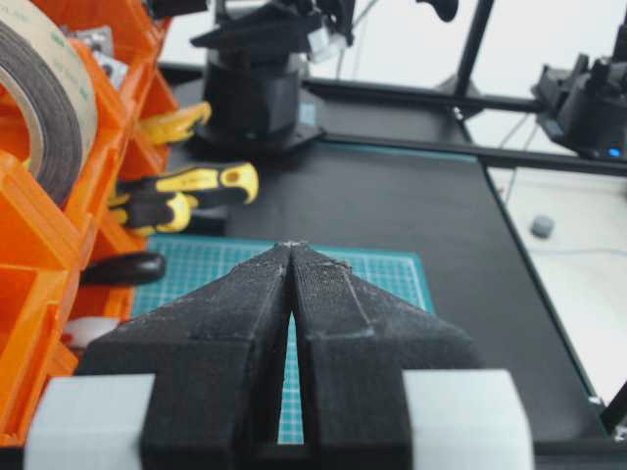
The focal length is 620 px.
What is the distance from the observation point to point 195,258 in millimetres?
606

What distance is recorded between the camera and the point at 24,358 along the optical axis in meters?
0.195

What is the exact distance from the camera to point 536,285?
2.149ft

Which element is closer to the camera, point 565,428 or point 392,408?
point 392,408

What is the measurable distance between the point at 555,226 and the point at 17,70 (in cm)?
216.8

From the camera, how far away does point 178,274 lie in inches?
23.04

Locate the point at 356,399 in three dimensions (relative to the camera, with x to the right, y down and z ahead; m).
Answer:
(0.006, 0.018, 0.067)

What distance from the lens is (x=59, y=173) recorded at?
260 millimetres

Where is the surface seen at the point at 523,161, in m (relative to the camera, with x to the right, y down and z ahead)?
(0.306, -0.097, 0.860)

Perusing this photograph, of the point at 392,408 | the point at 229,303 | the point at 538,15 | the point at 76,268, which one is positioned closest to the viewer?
the point at 392,408

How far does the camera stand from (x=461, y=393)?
67 mm

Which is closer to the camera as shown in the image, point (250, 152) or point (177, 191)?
point (177, 191)

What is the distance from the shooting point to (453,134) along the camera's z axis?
2.940 ft

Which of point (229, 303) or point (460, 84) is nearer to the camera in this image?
point (229, 303)

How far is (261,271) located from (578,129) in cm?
85.1

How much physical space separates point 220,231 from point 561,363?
0.352 m

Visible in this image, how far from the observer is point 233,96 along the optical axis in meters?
0.735

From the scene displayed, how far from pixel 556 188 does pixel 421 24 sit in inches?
37.76

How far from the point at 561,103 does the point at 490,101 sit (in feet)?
0.345

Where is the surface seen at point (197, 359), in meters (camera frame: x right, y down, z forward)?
(-0.012, 0.015, 0.072)

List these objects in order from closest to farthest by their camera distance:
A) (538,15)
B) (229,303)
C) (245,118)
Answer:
(229,303)
(245,118)
(538,15)

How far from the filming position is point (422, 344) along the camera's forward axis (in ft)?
0.243

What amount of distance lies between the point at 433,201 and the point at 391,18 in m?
1.153
